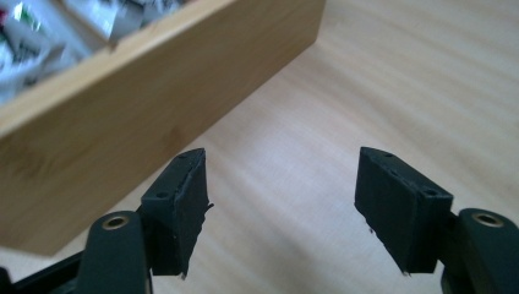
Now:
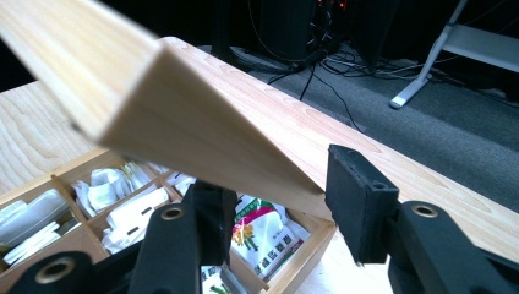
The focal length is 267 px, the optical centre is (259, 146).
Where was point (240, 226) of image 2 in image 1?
out of view
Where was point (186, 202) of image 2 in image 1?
on the gripper
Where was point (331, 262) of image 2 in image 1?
[329, 43]
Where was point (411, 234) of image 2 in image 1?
on the gripper
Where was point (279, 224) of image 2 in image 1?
out of view
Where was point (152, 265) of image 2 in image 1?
on the gripper
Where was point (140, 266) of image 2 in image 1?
on the gripper
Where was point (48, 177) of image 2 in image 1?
out of view
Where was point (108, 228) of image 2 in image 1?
out of view
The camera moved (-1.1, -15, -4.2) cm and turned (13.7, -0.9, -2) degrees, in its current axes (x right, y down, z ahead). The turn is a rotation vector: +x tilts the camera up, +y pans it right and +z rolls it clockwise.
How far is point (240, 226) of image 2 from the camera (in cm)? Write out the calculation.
Match in image 1: out of view, so can't triangulate
Estimated depth ≈ 23.6 cm
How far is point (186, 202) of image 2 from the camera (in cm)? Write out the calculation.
Match in image 1: it moves with the camera, so can't triangulate
Estimated depth ≈ 7.3 cm
